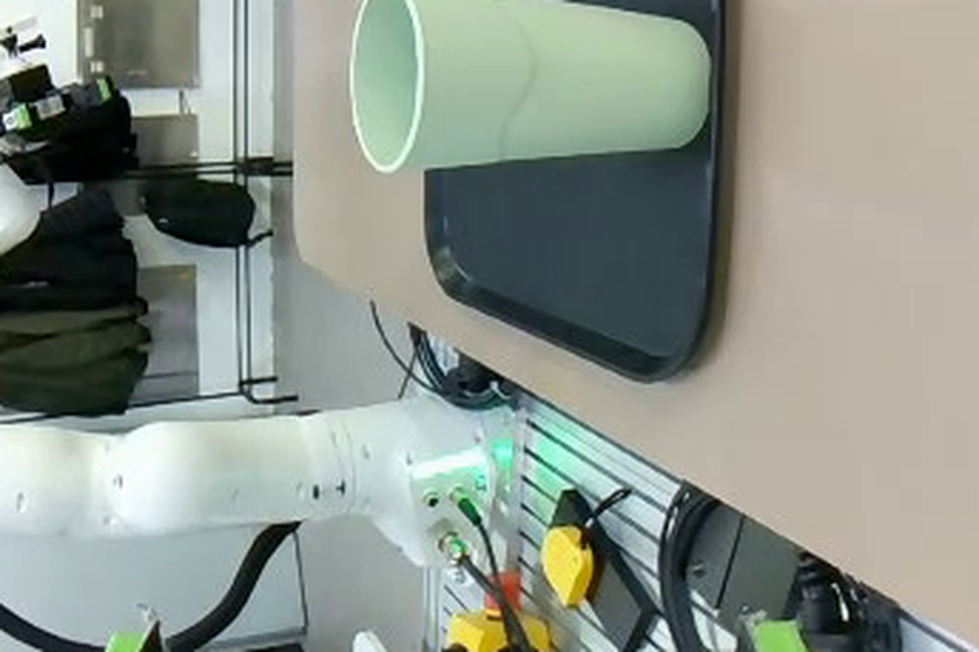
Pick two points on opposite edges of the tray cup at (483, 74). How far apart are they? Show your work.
Actual span ~ 17.2 cm
Opposite edges: (351, 74), (710, 74)
Span in pixels = 710 - 351 = 359 px
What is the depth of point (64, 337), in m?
3.858
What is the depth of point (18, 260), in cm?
373.7
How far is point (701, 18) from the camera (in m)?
0.471
